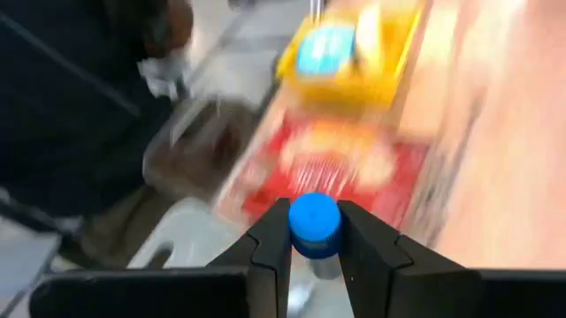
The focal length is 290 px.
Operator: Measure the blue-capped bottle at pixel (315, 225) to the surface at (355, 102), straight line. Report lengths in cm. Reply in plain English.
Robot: My estimate is 27.0 cm.
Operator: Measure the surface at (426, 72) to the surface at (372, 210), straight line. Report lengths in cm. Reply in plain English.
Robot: My estimate is 22.6 cm.
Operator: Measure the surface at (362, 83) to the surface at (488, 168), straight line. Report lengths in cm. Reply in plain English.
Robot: My estimate is 14.7 cm.
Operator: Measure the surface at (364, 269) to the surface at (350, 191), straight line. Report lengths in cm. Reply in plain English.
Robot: My estimate is 18.1 cm.
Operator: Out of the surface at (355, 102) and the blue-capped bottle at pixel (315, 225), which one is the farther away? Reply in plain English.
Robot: The surface at (355, 102) lies farther out.
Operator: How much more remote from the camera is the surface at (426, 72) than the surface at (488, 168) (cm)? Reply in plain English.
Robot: Something like 10.0 cm.
